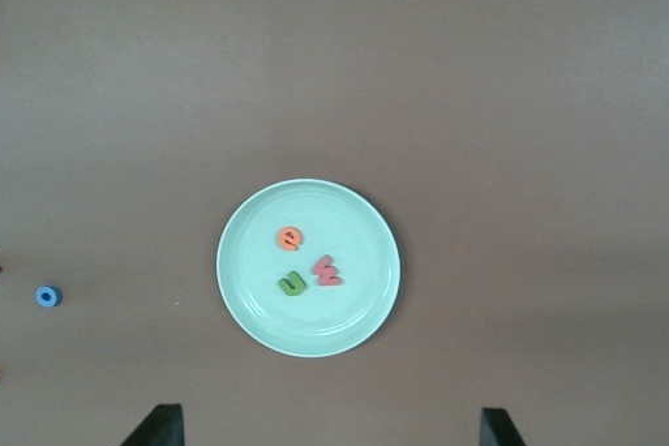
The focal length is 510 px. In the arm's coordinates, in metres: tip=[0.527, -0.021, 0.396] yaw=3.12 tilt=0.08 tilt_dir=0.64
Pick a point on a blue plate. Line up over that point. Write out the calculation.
Blue plate: at (318, 321)
Going straight down, the gripper lands at: (378, 232)
Gap right in the image ≈ -0.070 m
Gap up in the image ≈ -0.106 m
Image right, in the arm's axes = (cos(yaw), sin(yaw)) = (cos(3.12), sin(3.12)) = (-1.000, 0.022)
Image up, in the arm's axes = (-sin(yaw), cos(yaw)) = (-0.022, -1.000)
Move = gap right × image right + gap up × image up = -0.070 × (-1.000, 0.022) + (-0.106) × (-0.022, -1.000) = (0.072, 0.104) m
Target = tip + move = (0.527, -0.021) + (0.072, 0.104) = (0.599, 0.083) m
Length of the move = √(0.072² + 0.104²) = 0.126 m
Lined up before the move (within 0.02 m)? 0.126 ≥ 0.02, so no
